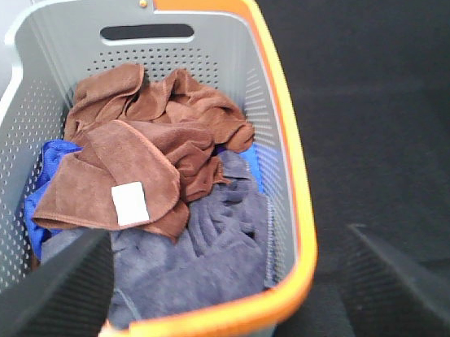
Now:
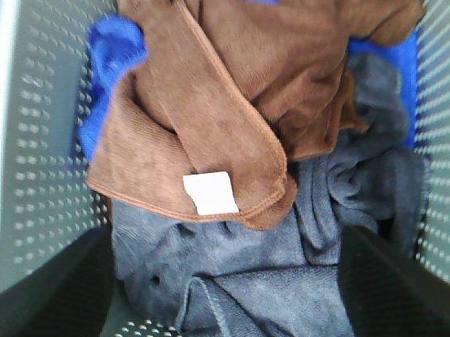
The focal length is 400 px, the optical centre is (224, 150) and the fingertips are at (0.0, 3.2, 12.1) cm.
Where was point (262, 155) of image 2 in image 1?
[164, 179]
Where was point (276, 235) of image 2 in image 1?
[176, 252]
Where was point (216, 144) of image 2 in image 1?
[134, 173]
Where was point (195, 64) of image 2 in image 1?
[122, 133]
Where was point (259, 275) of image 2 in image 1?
[164, 276]
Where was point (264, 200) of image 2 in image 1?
[165, 206]
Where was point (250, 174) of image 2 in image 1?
[156, 192]
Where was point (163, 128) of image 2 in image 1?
[97, 167]
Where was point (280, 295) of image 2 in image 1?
[180, 282]
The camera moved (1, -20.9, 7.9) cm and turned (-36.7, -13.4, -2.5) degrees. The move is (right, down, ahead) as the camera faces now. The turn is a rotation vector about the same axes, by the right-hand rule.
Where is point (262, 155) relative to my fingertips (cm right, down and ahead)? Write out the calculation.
Match in image 1: (164, 179)
Lens distortion: small
With the camera's turn undone = (164, 179) rotated by (36.7, 13.4, 2.5) degrees = (264, -107)
Shift in y = -107 - 155 = -262 px
Pixels from centre = -107 - 150 = -257 px
Depth = (focal length * move down - pixels from centre * move ahead) / shift = (400 * (-20.9) - (-257) * 7.9) / (-262) = (-8360 - (-2030.3)) / (-262) = -6329.7 / (-262) = 24.2 cm
Right of the camera = (x - centre x) * depth / focal length = (262 - 224) * 24.2 / 400 = 2.3 cm
Down from the camera = (y - centre y) * depth / focal length = (155 - 150) * 24.2 / 400 = 0.3 cm
Offset = (right, down, depth) - fingertips = (2.3, 0.3, 24.2) - (0.0, 3.2, 12.1) = (2.3, -2.9, 12.1) cm
Between the fingers? no
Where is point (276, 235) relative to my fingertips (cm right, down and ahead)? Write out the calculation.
Match in image 1: (176, 252)
Lens distortion: small
With the camera's turn undone = (176, 252) rotated by (36.7, 13.4, 2.5) degrees = (275, -16)
Shift in y = -16 - 235 = -251 px
Pixels from centre = -16 - 150 = -166 px
Depth = (focal length * move down - pixels from centre * move ahead) / shift = (400 * (-20.9) - (-166) * 7.9) / (-251) = (-8360 - (-1311.4)) / (-251) = -7048.6 / (-251) = 28.1 cm
Right of the camera = (x - centre x) * depth / focal length = (276 - 224) * 28.1 / 400 = 3.7 cm
Down from the camera = (y - centre y) * depth / focal length = (235 - 150) * 28.1 / 400 = 6.0 cm
Offset = (right, down, depth) - fingertips = (3.7, 6.0, 28.1) - (0.0, 3.2, 12.1) = (3.7, 2.8, 16.0) cm
Between the fingers? no
